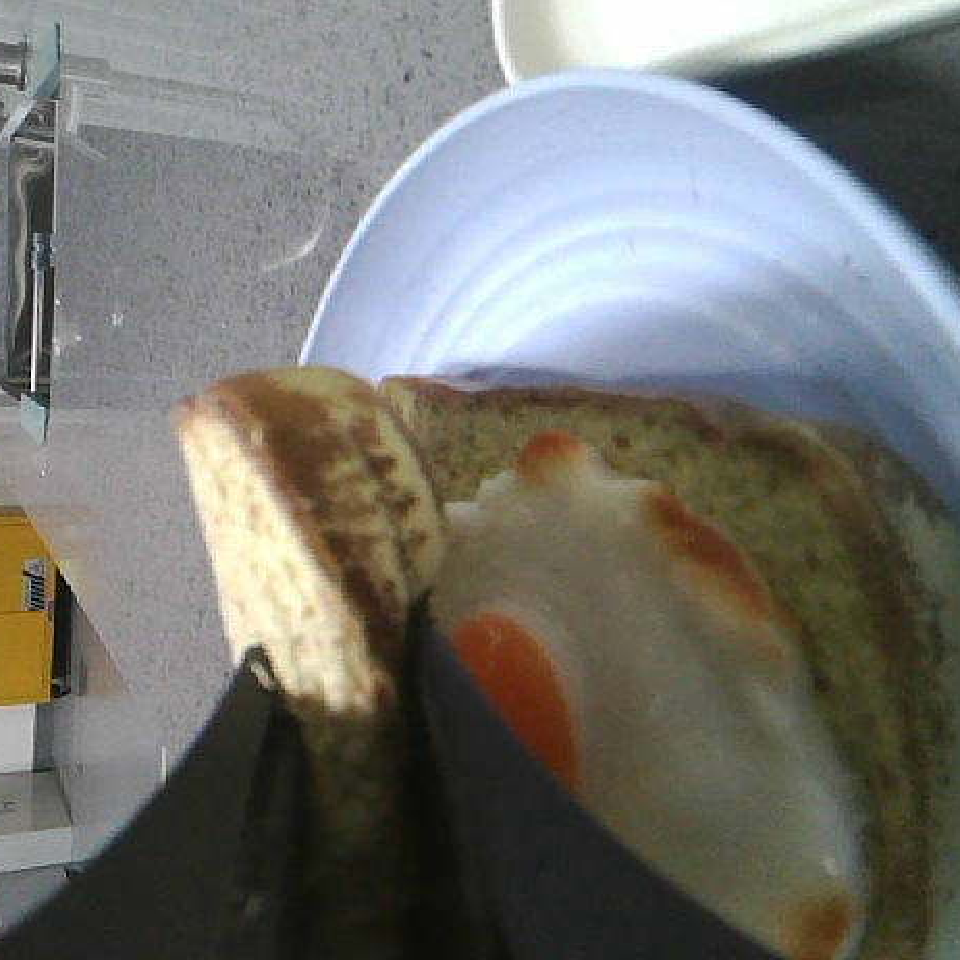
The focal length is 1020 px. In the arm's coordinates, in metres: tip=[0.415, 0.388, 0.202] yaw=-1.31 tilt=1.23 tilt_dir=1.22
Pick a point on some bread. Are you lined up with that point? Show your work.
Bread: at (321, 514)
Spot straight below the gripper: (646, 707)
Offset right in the image ≈ 0.020 m (measured in the arm's xy plane; from this camera angle, the point appears left of the landing spot)
Offset up in the image ≈ 0.021 m
Image right, in the arm's axes = (cos(yaw), sin(yaw)) = (cos(-1.31), sin(-1.31)) = (0.258, -0.966)
Image up, in the arm's axes = (-sin(yaw), cos(yaw)) = (0.966, 0.258)
Move = offset right × image right + offset up × image up = 0.020 × (0.258, -0.966) + 0.021 × (0.966, 0.258) = (0.025, -0.014) m
New position = tip + move = (0.415, 0.388) + (0.025, -0.014) = (0.440, 0.374) m
Distance to move = √(0.025² + (-0.014)²) = 0.029 m
Lined up (within 0.02 m)? 0.029 ≥ 0.02, so no
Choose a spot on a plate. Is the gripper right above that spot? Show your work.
Plate: at (607, 227)
Spot straight below the gripper: (646, 707)
Offset right in the image ≈ -0.029 m
Offset up in the image ≈ 0.082 m
Image right, in the arm's axes = (cos(yaw), sin(yaw)) = (cos(-1.31), sin(-1.31)) = (0.258, -0.966)
Image up, in the arm's axes = (-sin(yaw), cos(yaw)) = (0.966, 0.258)
Move = offset right × image right + offset up × image up = -0.029 × (0.258, -0.966) + 0.082 × (0.966, 0.258) = (0.072, 0.049) m
New position = tip + move = (0.415, 0.388) + (0.072, 0.049) = (0.487, 0.437) m
Distance to move = √(0.072² + 0.049²) = 0.087 m
Lined up (within 0.02 m)? 0.087 ≥ 0.02, so no
